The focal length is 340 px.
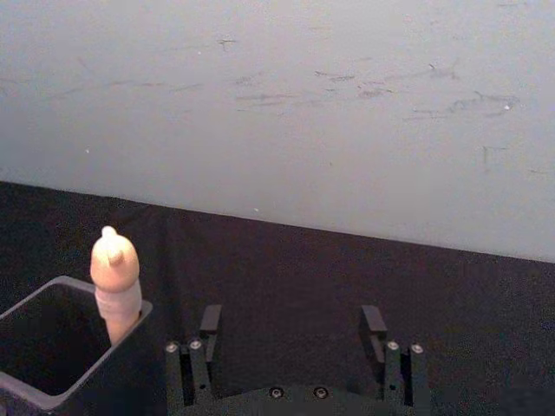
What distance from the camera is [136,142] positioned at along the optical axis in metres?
0.49

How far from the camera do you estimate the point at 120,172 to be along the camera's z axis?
20.81 inches

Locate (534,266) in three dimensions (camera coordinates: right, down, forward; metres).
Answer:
(0.257, 0.058, 0.336)

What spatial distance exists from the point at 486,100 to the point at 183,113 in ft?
1.10

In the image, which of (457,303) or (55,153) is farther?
(55,153)

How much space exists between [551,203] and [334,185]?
0.695 ft

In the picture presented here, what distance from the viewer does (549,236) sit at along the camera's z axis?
34.1 centimetres

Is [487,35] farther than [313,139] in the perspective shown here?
No

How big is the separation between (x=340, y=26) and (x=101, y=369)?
1.083 feet

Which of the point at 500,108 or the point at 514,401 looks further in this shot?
the point at 500,108

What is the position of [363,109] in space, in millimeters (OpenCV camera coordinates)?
(91, -101, 350)

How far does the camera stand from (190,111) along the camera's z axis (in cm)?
43.0

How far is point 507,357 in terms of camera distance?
10.08 inches

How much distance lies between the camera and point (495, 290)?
31.1 cm

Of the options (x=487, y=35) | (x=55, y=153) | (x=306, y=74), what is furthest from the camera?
(x=55, y=153)

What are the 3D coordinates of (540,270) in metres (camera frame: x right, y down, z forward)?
(0.259, 0.061, 0.329)

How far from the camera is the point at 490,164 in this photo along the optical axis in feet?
1.08

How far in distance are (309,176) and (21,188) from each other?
543 millimetres

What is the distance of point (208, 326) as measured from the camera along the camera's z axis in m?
0.14

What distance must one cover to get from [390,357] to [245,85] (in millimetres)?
332

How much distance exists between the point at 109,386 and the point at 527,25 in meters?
0.37

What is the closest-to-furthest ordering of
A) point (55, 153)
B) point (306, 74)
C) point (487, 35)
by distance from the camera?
point (487, 35) < point (306, 74) < point (55, 153)

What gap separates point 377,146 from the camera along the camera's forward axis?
1.190ft
